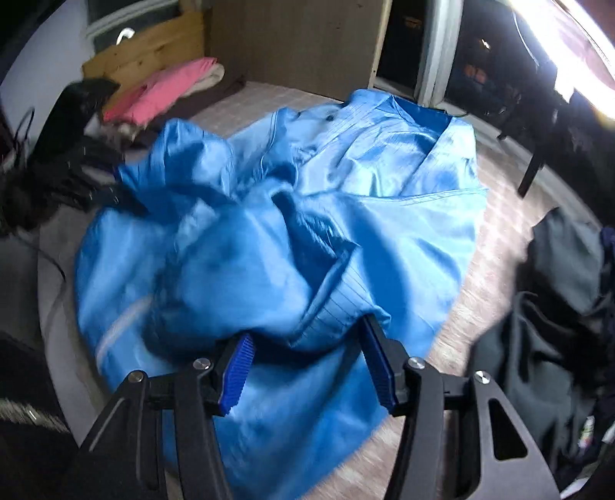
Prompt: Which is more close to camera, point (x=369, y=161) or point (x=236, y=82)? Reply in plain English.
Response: It's point (x=369, y=161).

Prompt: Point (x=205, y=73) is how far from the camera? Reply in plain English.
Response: About 13.9 in from the camera.

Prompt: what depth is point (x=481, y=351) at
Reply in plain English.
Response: The camera is 4.8 in from point (x=481, y=351).

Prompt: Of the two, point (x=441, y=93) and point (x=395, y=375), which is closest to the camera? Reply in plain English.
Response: Looks like point (x=395, y=375).

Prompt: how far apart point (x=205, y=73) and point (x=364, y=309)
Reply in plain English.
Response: It comes to 21.1 in.

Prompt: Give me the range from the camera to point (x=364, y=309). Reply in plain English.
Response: The depth is 4.3 in.

